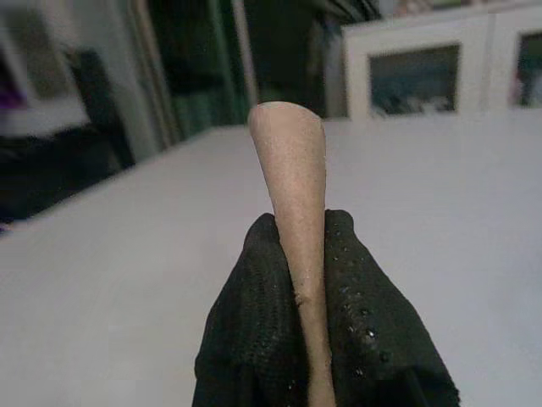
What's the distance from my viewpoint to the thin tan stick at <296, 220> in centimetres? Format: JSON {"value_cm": 8.1}
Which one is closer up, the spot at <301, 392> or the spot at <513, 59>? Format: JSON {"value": "spot at <301, 392>"}
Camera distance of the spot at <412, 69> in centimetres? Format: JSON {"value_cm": 87.1}
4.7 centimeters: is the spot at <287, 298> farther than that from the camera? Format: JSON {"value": true}
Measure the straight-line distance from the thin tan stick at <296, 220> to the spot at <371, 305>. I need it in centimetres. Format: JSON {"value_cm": 2.8}
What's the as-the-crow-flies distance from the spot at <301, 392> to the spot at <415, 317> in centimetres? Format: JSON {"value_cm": 2.5}
